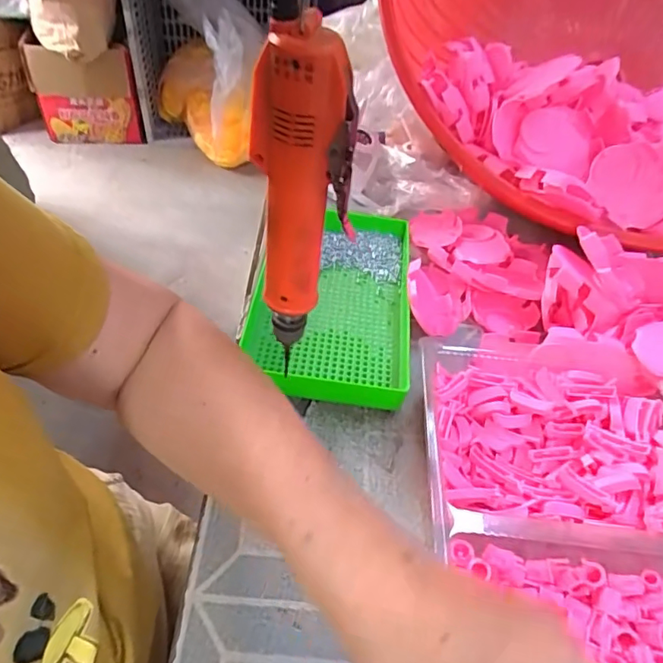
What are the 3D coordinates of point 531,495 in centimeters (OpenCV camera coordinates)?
(14.4, 11.8, 37.4)

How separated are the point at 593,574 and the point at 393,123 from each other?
0.591m

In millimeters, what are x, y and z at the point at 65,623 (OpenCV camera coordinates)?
(-148, 162, 280)

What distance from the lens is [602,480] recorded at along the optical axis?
0.375 metres

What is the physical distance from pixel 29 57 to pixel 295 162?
81.97 inches

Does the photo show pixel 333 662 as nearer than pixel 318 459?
No

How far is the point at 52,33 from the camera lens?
1701mm

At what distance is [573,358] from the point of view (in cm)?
45.5

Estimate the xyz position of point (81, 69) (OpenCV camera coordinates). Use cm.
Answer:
(-87.2, -91.4, 177.0)

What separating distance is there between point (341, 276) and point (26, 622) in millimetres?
404

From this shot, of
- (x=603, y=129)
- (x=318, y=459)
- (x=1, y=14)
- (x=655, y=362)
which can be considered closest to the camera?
(x=318, y=459)

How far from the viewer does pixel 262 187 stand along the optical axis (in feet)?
6.123

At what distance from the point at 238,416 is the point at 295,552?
9.0 centimetres

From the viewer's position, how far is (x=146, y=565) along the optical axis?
0.389m

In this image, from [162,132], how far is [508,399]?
2.083 m

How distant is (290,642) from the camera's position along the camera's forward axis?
32.4 cm

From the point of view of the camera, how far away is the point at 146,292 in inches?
13.12

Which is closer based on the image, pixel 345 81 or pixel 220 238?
pixel 345 81

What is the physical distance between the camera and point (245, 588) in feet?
1.122

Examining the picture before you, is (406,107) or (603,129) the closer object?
(603,129)

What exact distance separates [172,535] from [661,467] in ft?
1.321

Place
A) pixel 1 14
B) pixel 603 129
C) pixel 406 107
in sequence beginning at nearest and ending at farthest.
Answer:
pixel 603 129 < pixel 406 107 < pixel 1 14

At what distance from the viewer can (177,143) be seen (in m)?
2.073
